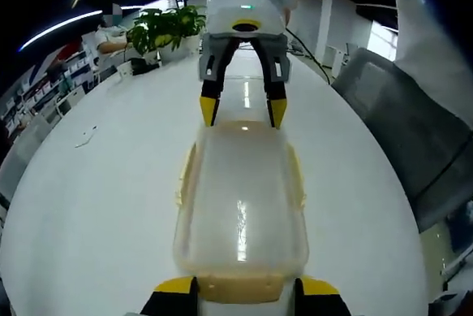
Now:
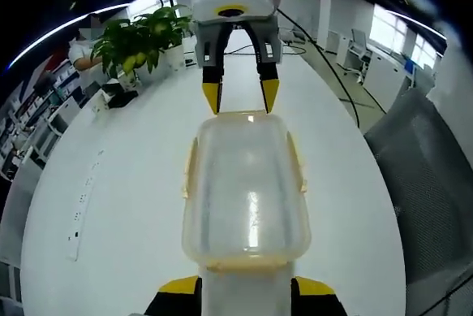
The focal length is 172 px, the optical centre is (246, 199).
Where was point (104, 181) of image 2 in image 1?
[131, 99]
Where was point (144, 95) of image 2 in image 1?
[163, 69]
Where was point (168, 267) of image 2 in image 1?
[178, 117]
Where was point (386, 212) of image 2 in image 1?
[350, 113]
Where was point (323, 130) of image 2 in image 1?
[298, 78]
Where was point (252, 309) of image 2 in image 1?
[243, 131]
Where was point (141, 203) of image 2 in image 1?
[164, 98]
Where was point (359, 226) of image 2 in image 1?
[325, 110]
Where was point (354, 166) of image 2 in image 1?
[320, 92]
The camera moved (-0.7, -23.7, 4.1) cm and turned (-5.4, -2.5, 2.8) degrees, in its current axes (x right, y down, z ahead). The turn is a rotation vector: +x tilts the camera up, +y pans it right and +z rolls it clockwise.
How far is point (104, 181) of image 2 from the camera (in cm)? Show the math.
Match in image 1: (131, 99)
Lens distortion: too large to triangulate
Depth ≈ 25.9 cm
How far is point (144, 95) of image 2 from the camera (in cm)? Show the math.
Match in image 1: (163, 69)
Lens distortion: too large to triangulate
Depth ≈ 40.5 cm
